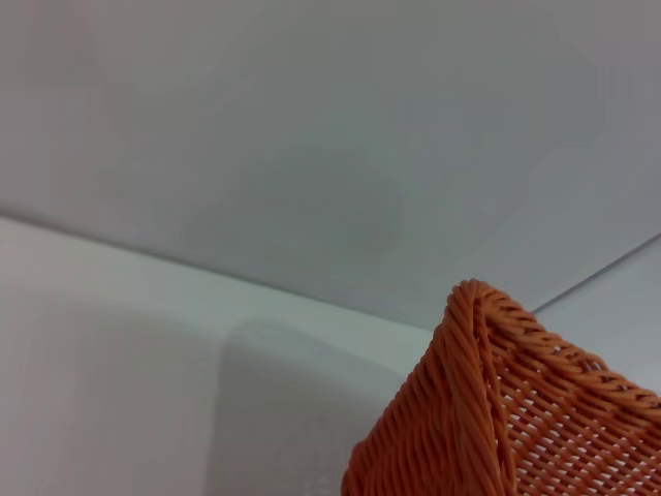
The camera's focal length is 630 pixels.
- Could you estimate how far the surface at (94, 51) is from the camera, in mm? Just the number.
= 236
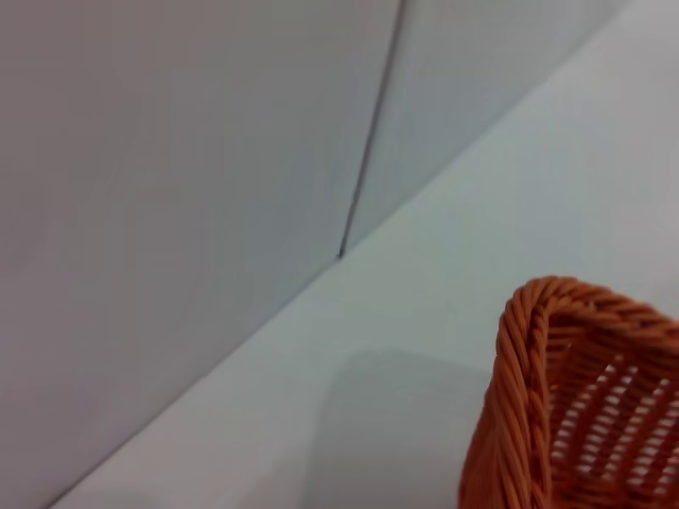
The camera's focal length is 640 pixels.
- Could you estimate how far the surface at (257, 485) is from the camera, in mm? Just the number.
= 292
